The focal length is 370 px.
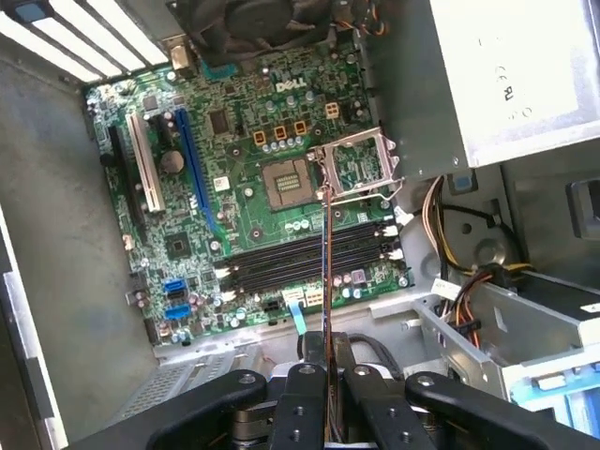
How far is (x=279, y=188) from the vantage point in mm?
332

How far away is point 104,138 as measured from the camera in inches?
13.04

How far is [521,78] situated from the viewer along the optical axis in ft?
0.615

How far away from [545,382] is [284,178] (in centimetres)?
23.5

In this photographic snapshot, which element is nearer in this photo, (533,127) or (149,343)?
(533,127)

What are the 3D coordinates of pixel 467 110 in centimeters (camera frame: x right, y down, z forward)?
(8.5, -6.1, 18.9)

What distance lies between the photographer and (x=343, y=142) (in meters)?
0.317

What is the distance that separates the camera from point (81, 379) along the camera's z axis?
247 mm

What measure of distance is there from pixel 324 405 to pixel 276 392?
22 mm

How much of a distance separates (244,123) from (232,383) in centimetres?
26.6

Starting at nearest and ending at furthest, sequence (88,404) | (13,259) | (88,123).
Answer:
(13,259)
(88,404)
(88,123)

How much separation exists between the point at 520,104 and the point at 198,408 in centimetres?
20.1

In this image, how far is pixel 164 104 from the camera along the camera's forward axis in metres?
0.330

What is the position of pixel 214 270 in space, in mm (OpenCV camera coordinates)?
(-79, 37, 338)

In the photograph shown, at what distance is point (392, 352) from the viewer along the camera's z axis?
1.166ft

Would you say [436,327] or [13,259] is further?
[436,327]

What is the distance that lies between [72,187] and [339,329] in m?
0.261

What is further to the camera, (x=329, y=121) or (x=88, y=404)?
(x=329, y=121)

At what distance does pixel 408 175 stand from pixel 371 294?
0.373 feet

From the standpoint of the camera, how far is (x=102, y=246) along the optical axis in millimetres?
307

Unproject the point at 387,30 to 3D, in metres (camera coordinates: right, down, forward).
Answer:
(0.061, -0.140, 0.259)

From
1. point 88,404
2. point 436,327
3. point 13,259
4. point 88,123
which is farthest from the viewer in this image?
point 88,123

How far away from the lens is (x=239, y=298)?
33.7 centimetres
